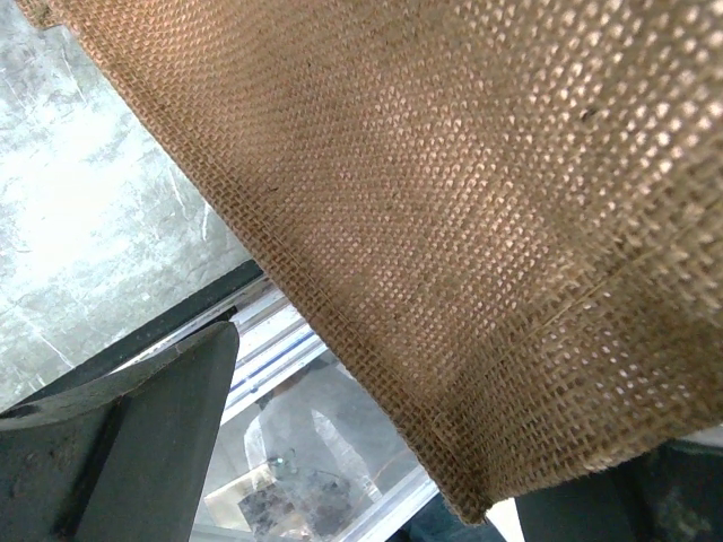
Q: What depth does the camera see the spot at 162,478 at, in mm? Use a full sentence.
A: The camera is separated from the spot at 162,478 by 101 mm.
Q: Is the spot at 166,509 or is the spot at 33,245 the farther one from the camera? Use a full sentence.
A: Out of the spot at 166,509 and the spot at 33,245, the one further from the camera is the spot at 33,245.
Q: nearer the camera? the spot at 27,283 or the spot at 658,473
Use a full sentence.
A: Looking at the spot at 27,283 and the spot at 658,473, what sits nearer the lens is the spot at 658,473.
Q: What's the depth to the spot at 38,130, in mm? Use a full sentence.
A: Looking through the camera, the spot at 38,130 is about 197 mm away.
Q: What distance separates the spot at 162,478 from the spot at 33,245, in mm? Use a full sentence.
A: The vector from the spot at 162,478 to the spot at 33,245 has a length of 177 mm.
